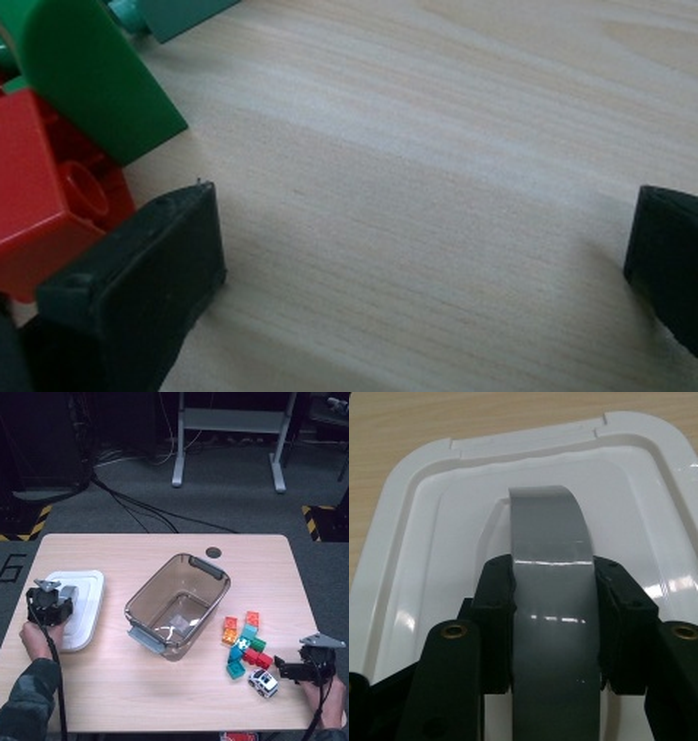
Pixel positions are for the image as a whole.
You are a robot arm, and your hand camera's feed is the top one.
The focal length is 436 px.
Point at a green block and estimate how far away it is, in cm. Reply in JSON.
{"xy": [72, 61], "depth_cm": 8.4}
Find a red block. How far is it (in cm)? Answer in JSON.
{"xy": [22, 196], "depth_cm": 7.2}
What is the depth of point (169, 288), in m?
0.066
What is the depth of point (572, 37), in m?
0.131
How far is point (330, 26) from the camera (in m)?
0.134
